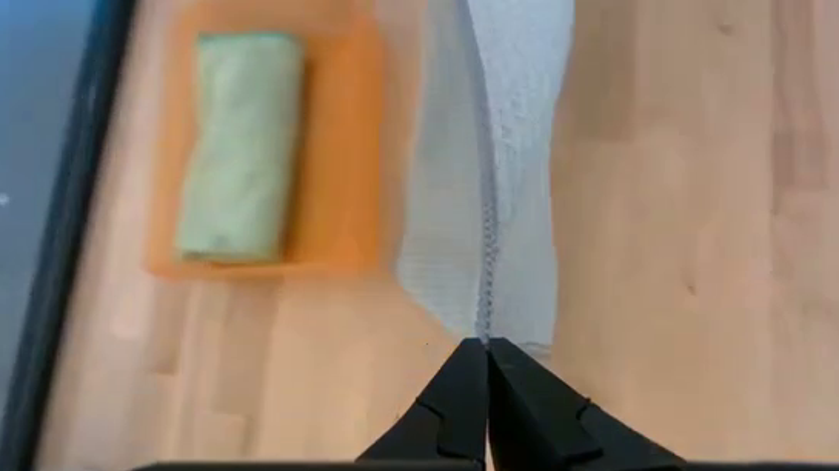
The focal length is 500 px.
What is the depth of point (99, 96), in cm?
53.1
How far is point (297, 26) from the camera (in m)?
0.48
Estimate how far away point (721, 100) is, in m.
0.37
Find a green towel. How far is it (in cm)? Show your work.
Location: (251, 63)
Edges: (197, 142), (293, 152)
Size in the image = √((293 − 197)² + (152 − 142)²) = 97 px
Actual size ≈ 8.7 cm
Distance from the camera = focal length × actual size ÷ size in the image = 500 × 8.7 ÷ 97 = 44.8 cm
